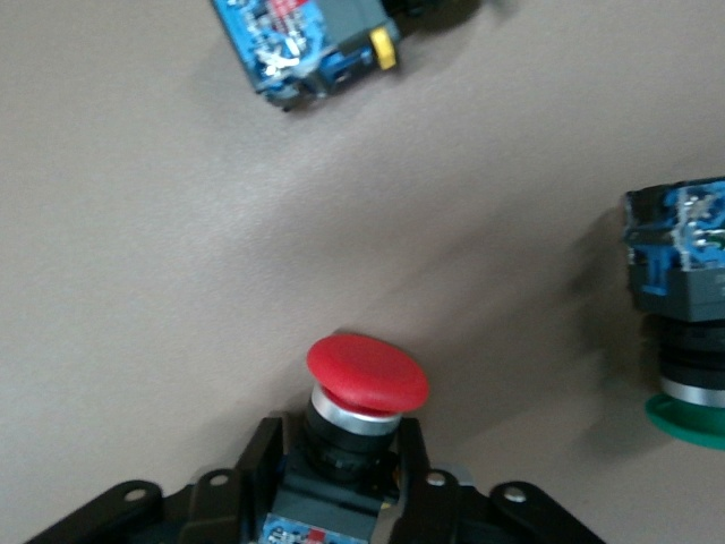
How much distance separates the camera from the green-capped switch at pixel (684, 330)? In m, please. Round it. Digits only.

0.13

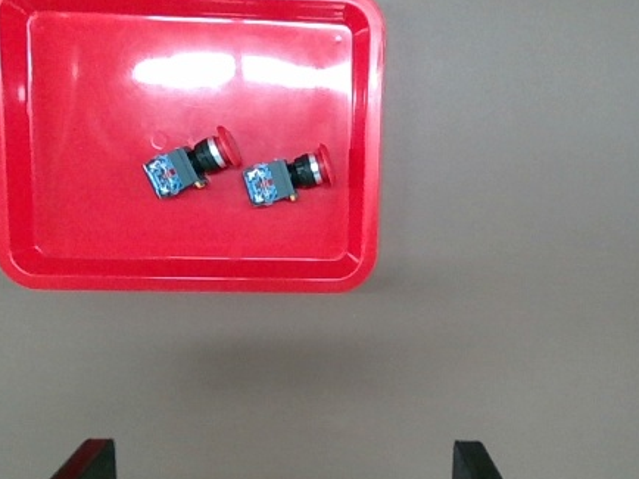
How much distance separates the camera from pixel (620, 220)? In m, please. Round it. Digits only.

0.55

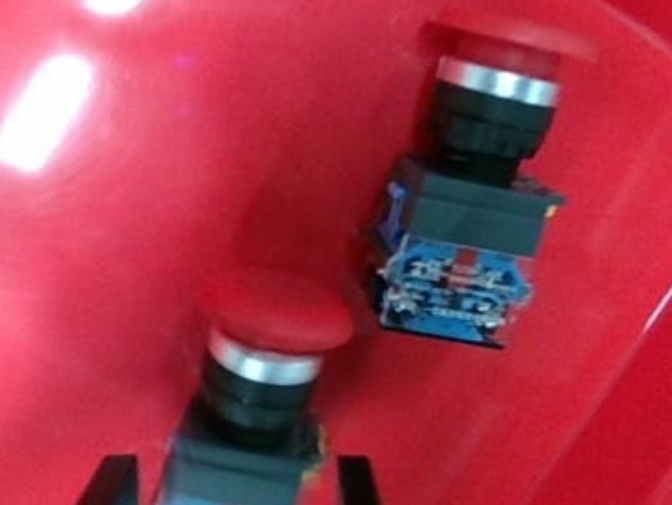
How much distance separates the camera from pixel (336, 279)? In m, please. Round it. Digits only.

0.20

